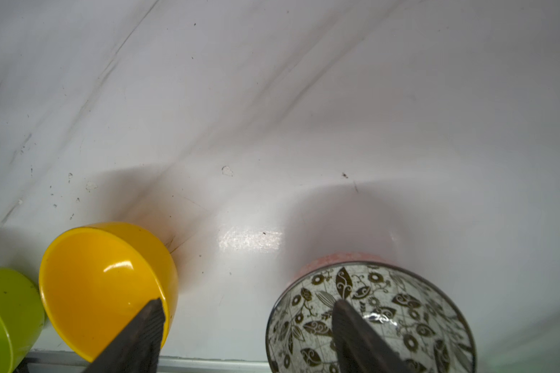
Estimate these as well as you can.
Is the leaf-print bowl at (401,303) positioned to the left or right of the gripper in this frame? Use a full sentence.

To line up with the leaf-print bowl at (401,303), the gripper must shift right.

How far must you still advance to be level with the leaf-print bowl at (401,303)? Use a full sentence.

The approach-axis offset between the TCP and the leaf-print bowl at (401,303) is 2.1 inches.

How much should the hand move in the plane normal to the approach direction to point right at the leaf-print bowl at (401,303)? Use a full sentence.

To center the leaf-print bowl at (401,303) on the tool axis, the gripper moves 4.5 inches right and 2.6 inches down.

